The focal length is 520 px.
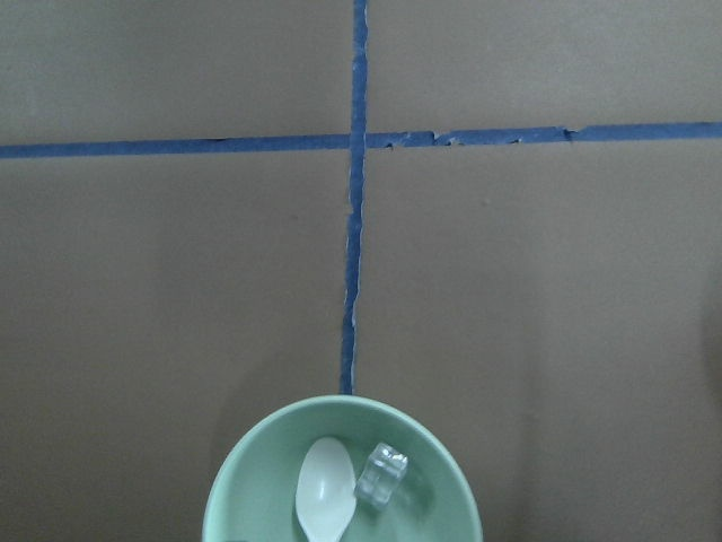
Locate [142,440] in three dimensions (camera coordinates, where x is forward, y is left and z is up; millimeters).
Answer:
(330, 139, -109)

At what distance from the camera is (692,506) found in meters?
0.278

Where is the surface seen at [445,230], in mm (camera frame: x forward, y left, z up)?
(319, -51, 23)

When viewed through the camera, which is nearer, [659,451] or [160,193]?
[659,451]

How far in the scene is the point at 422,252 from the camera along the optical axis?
32.0cm

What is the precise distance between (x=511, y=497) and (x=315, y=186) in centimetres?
21.8

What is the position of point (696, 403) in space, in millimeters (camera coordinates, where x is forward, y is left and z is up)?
(285, -183, -74)

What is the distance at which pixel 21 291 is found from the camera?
1.177 feet

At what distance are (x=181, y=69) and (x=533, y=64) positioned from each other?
9.29 inches

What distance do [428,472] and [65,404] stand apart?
0.788 feet

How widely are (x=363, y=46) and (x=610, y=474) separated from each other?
29.9 cm

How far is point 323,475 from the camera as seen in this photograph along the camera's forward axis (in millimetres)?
297

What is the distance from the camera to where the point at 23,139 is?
1.233 ft

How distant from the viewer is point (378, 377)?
313 millimetres

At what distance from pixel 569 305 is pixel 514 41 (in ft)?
0.553

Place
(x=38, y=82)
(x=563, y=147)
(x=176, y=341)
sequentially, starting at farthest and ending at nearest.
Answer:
(x=38, y=82), (x=176, y=341), (x=563, y=147)

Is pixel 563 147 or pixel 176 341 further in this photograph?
pixel 176 341

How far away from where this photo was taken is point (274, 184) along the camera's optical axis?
0.340m

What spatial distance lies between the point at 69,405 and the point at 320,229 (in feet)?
0.662

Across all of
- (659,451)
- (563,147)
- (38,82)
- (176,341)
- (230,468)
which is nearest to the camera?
(230,468)

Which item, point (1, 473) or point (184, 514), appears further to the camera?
point (1, 473)

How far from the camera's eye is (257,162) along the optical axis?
1.130 ft

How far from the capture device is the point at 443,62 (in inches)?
13.16
